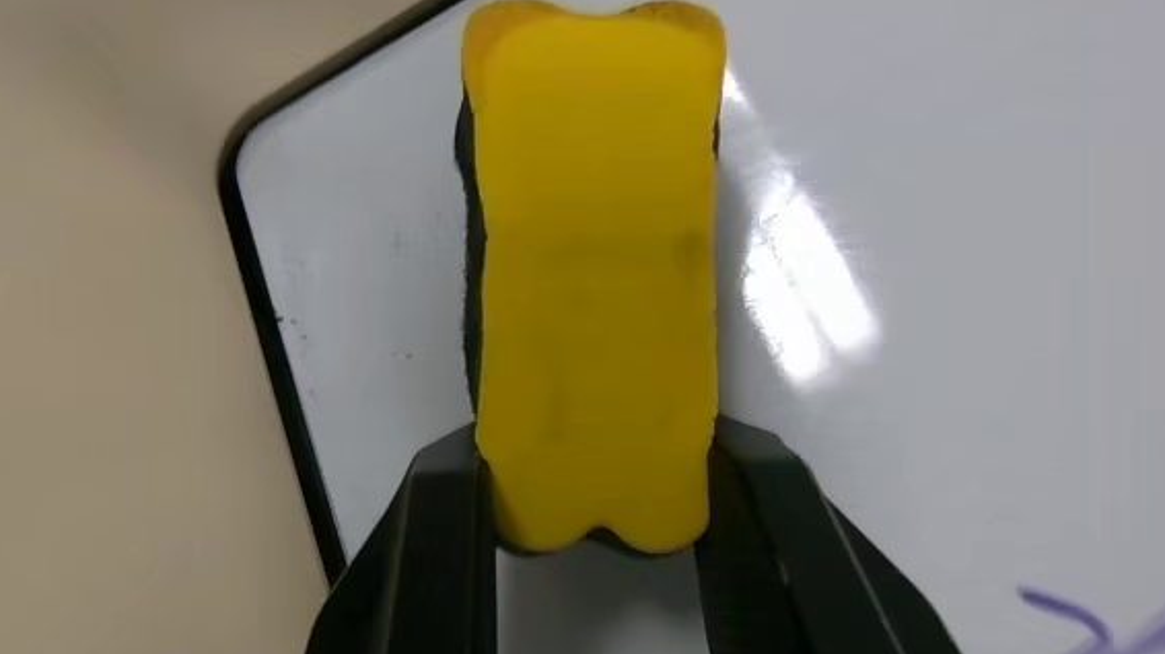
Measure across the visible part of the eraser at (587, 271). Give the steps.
True size ≈ 5.9 cm
Endpoints: (581, 539), (593, 14)
Apparent size = √((593 − 581)² + (539 − 14)²) = 525 px
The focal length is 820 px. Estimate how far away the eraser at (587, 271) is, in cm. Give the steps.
Distance = focal length × true size ÷ apparent size = 820 × 5.9 ÷ 525 = 9.2 cm
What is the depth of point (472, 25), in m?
0.095
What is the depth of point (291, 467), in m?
0.140
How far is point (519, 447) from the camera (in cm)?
8.7
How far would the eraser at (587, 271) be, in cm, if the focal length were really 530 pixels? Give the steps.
Distance = focal length × true size ÷ apparent size = 530 × 5.9 ÷ 525 = 6.0 cm
